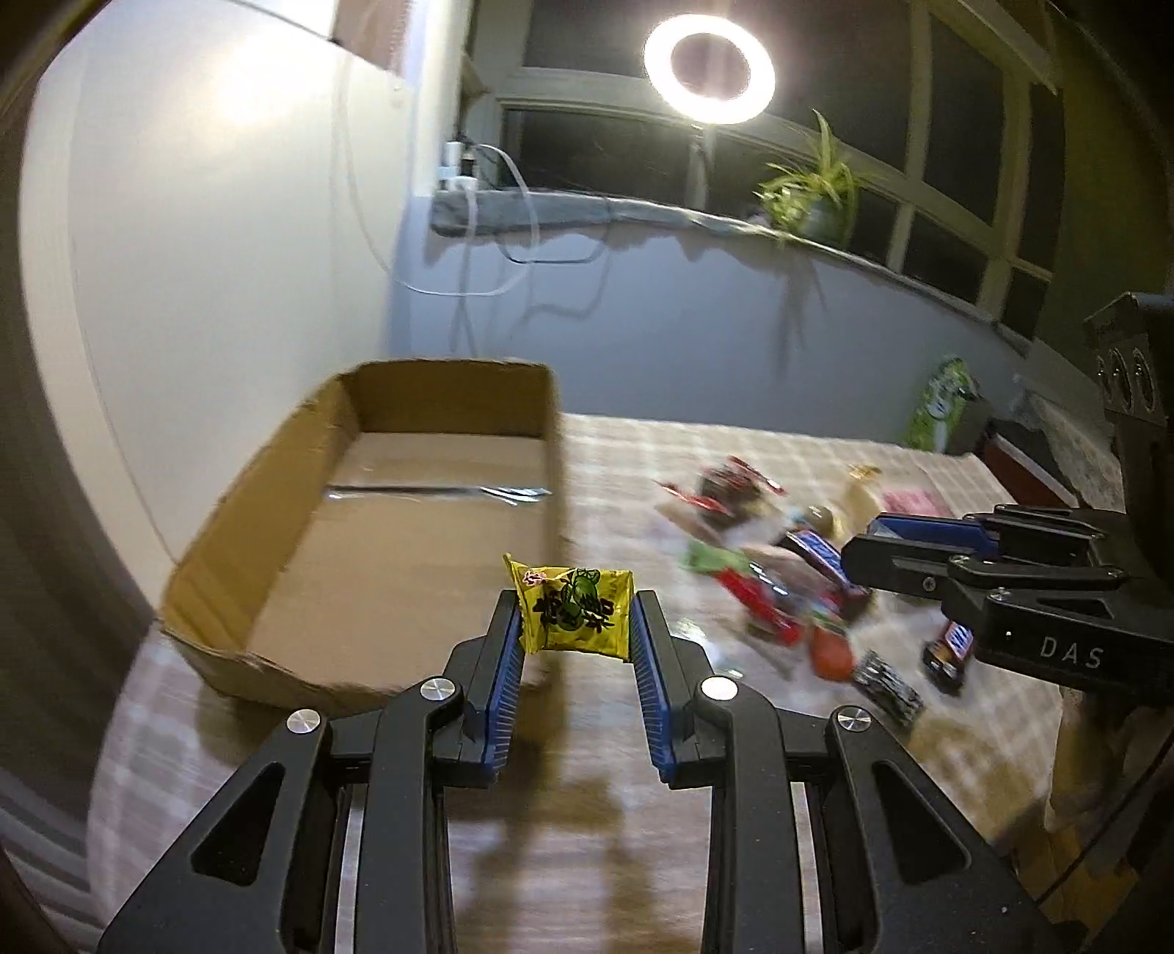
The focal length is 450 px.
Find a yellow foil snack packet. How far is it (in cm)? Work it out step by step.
Pixel: (577, 610)
Edges: (563, 651), (570, 567)
Apparent size = sqrt((570 - 563)^2 + (651 - 567)^2) = 84 px
Real size: about 2.3 cm
Depth = focal length * real size / apparent size = 450 * 2.3 / 84 = 12.3 cm
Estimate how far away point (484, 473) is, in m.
0.312
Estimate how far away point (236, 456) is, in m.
0.289
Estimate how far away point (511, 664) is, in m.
0.089
